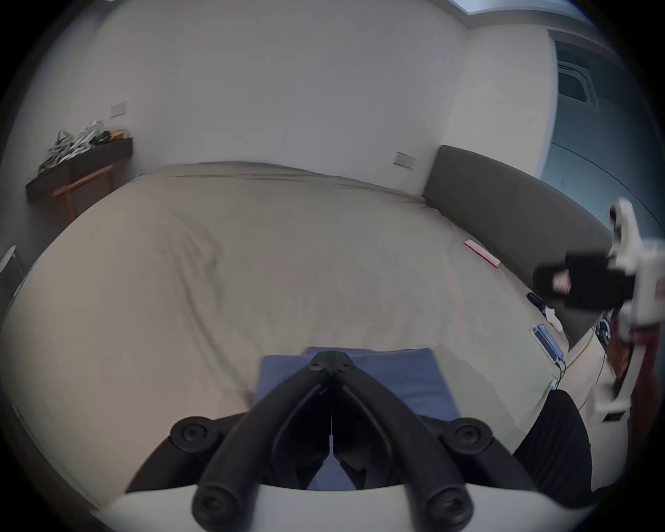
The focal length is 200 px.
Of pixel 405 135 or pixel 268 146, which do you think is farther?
pixel 405 135

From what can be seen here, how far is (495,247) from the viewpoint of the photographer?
2.826 ft

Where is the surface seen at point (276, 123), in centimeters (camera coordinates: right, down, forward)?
(-34.5, -88.5, 97.6)

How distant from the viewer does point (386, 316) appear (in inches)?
13.48

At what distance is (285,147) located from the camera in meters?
1.085

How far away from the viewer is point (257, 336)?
9.80 inches

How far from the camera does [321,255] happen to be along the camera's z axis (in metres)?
0.449

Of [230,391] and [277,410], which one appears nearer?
[277,410]

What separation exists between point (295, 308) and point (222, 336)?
12.3cm

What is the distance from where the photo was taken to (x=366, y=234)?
1.980 ft

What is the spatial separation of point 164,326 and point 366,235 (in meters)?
0.555

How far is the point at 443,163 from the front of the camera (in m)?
1.197

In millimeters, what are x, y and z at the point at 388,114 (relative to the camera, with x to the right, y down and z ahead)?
(385, -1052, 1055)

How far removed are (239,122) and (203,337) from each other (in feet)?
4.146

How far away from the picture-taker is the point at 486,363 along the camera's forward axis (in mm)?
285

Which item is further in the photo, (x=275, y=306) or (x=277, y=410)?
(x=275, y=306)

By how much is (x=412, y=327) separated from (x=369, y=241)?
300mm

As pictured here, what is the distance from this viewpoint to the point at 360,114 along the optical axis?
1.036m

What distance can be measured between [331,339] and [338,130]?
4.208ft

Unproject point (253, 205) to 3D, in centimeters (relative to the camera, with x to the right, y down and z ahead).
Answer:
(-25.8, -19.9, 59.0)

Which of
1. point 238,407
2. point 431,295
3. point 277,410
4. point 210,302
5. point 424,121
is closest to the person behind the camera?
point 277,410

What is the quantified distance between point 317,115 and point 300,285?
1176mm

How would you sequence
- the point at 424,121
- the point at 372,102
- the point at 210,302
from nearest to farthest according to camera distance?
the point at 210,302 → the point at 372,102 → the point at 424,121
